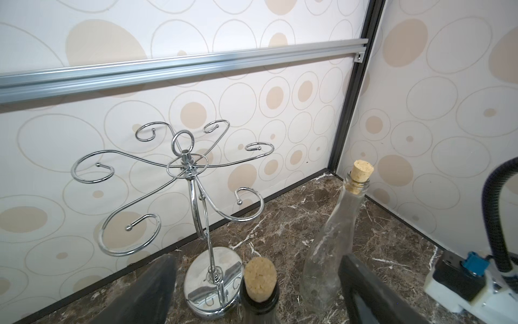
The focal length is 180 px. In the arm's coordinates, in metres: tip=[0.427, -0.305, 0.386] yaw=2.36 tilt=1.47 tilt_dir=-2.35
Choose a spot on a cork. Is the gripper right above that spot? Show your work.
Cork: at (260, 276)
Spot straight below the gripper: (257, 300)
Gap right in the image ≈ 0.001 m
Gap up in the image ≈ 0.011 m
Image right, in the arm's axes = (cos(yaw), sin(yaw)) = (cos(2.36), sin(2.36)) = (-0.710, 0.704)
Image up, in the arm's axes = (-sin(yaw), cos(yaw)) = (-0.704, -0.710)
Move = gap right * image right + gap up * image up = 0.001 * (-0.710, 0.704) + 0.011 * (-0.704, -0.710) = (-0.008, -0.007) m
Goal = tip + move = (0.427, -0.305) + (-0.008, -0.007) = (0.419, -0.312) m
Distance to move = sqrt((-0.008)^2 + (-0.007)^2) = 0.011 m
Lined up (within 0.02 m)? 0.011 < 0.02, so yes
